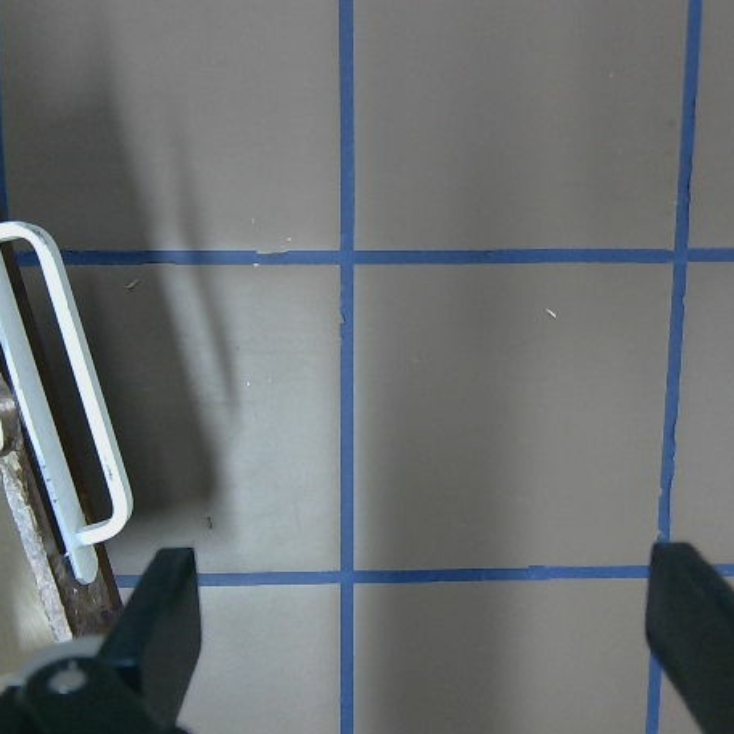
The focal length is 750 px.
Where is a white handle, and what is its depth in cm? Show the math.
Pixel: (82, 537)
Edge pixels: (7, 222), (103, 541)
Apparent size = sqrt((103 - 7)^2 + (541 - 222)^2) = 333 px
Physical size: about 16.3 cm
Depth = focal length * physical size / apparent size = 750 * 16.3 / 333 = 36.7 cm
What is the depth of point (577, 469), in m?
0.557
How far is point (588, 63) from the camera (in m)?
0.513
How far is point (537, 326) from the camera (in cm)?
53.9
